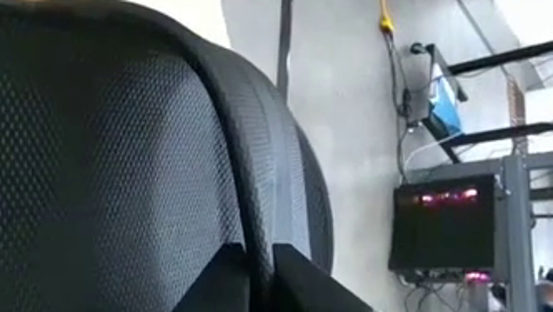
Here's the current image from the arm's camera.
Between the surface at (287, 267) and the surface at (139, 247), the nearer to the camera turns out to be the surface at (287, 267).
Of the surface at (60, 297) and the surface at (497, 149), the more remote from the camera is the surface at (497, 149).
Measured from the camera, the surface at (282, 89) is 7 ft away.
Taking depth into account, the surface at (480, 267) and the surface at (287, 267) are 9 ft apart.
